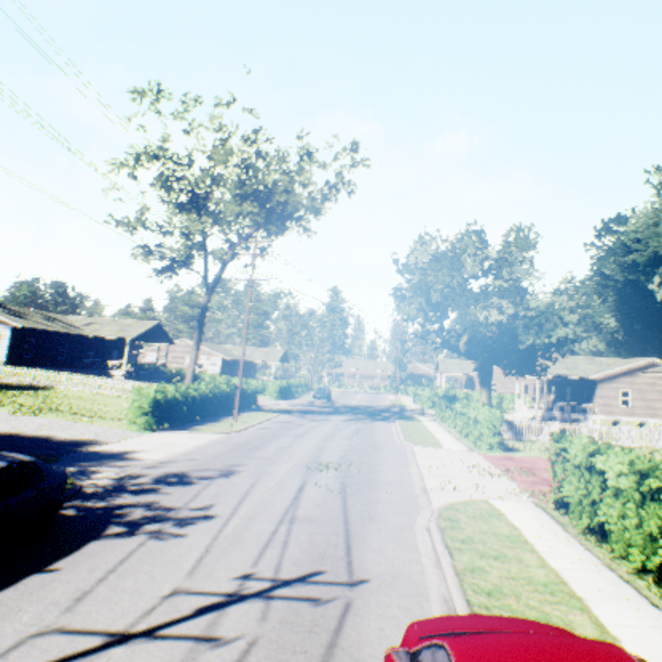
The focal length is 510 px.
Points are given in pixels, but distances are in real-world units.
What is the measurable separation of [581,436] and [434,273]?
19564 millimetres

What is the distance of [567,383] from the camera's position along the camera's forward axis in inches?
2100

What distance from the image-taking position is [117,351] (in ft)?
212

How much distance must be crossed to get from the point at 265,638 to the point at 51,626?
2.78 metres

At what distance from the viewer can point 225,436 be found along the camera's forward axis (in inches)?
1057

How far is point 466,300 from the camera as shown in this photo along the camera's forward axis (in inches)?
1124

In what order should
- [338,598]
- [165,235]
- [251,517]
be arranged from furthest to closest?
[165,235] → [251,517] → [338,598]

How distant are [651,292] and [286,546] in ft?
203

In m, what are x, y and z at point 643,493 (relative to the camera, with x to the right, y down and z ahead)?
(6.37, 3.30, 9.96)

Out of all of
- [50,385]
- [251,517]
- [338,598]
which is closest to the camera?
[338,598]

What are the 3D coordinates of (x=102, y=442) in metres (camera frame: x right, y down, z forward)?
(-9.16, 4.45, 23.06)

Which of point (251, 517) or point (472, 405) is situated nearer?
point (251, 517)

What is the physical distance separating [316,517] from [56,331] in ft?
148

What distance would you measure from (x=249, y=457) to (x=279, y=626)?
1377 centimetres

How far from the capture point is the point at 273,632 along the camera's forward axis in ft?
24.3

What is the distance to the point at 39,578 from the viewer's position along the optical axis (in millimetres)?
9145

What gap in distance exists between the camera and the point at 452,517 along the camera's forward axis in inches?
508

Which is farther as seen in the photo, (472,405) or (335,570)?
(472,405)

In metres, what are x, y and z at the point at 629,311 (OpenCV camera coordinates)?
(38.98, -2.46, 62.00)

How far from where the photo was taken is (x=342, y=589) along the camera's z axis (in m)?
8.83

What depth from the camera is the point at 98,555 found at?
10155mm

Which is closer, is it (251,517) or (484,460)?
(251,517)

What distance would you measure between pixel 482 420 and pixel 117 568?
1966cm
